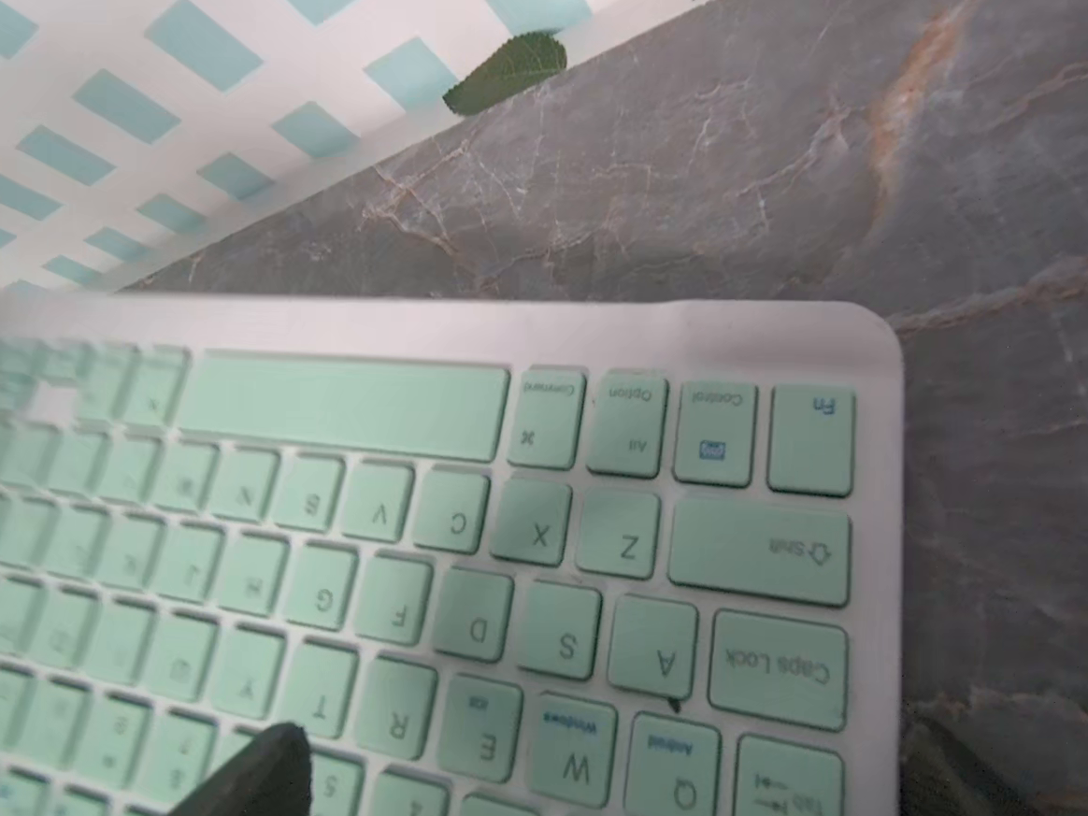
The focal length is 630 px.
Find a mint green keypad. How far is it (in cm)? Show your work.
Pixel: (475, 594)
Edges: (435, 607), (508, 620)
Span in pixels = √((508 - 435)² + (620 - 607)²) = 74 px
True span ≈ 1.5 cm
Depth = focal length × true span / span in pixels = 630 × 1.5 / 74 = 12.8 cm
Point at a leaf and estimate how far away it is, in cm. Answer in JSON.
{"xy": [531, 57], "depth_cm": 21.7}
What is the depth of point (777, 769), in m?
0.097
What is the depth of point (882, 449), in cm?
10.6
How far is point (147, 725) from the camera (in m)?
0.133
